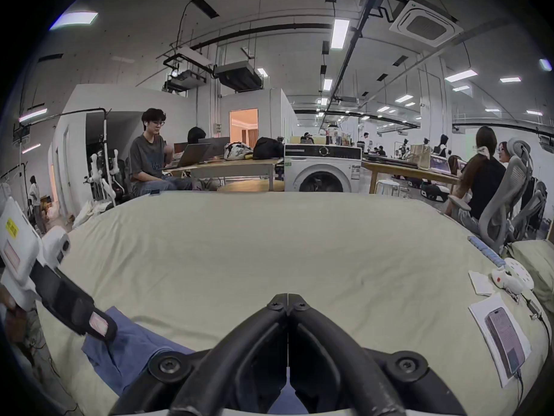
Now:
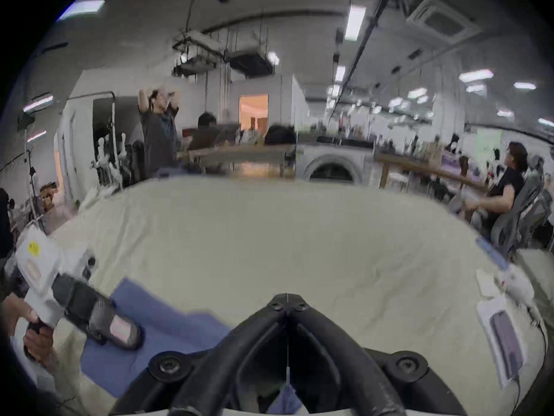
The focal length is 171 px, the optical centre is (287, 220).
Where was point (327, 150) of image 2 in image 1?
[315, 160]
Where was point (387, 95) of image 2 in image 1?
[374, 103]
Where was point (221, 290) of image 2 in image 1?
[210, 302]
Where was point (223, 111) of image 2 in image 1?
[214, 125]
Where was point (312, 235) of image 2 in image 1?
[301, 245]
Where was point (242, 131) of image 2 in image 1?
[231, 145]
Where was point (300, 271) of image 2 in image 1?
[289, 280]
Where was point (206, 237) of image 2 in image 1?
[197, 251]
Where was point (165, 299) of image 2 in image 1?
[156, 312]
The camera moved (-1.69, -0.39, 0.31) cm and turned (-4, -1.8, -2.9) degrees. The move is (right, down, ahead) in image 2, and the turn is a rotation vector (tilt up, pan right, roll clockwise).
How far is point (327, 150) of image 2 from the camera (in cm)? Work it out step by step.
In image 1: (315, 160)
Lens distortion: small
Corrected for the turn = (315, 160) rotated by (4, 1.8, 2.9) degrees = (325, 148)
Shift in x = 325 - 327 = -2 px, too small to triangulate
Depth by eye ~ 115.9 cm
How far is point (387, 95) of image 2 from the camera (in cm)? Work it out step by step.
In image 1: (374, 103)
Lens distortion: too large to triangulate
Depth by eye ~ 572.7 cm
